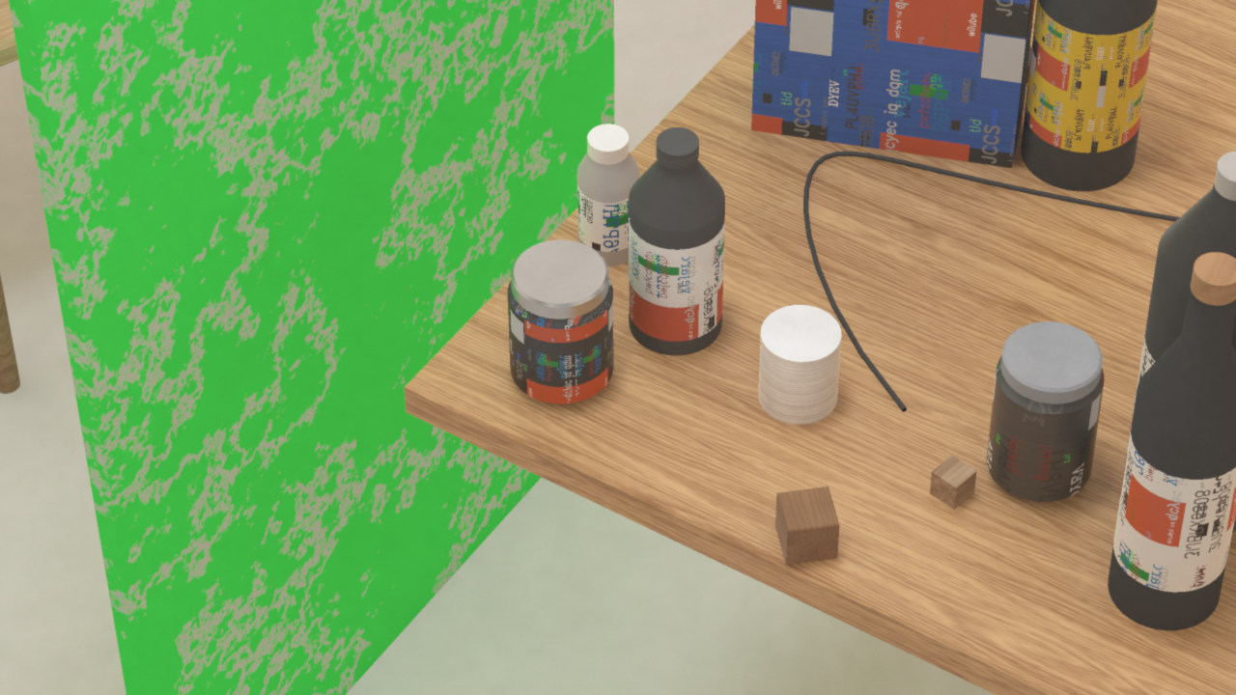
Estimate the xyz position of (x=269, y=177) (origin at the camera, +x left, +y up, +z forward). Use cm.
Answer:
(28.6, 14.0, 276.3)

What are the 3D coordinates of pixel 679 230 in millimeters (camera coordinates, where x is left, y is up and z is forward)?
(-43, 82, 2358)

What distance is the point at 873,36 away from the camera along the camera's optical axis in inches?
99.44

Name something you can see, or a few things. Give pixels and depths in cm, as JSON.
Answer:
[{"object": "jar", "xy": [1045, 411], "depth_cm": 227.3}]

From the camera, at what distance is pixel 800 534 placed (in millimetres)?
2281

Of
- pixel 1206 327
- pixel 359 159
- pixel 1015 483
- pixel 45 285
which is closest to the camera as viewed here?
pixel 1206 327

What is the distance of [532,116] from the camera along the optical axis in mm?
3137

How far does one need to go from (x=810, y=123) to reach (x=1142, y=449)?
53.3 centimetres

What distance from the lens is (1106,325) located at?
97.09 inches

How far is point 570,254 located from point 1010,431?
0.335 meters

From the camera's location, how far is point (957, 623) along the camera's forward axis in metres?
2.266

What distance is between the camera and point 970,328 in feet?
8.086

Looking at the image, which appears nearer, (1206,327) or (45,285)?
(1206,327)

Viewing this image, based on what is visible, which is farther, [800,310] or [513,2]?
[513,2]

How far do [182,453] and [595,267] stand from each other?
59.1cm

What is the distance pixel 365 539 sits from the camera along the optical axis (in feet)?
10.448

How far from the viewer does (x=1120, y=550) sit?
88.24 inches

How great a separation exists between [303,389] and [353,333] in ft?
0.249
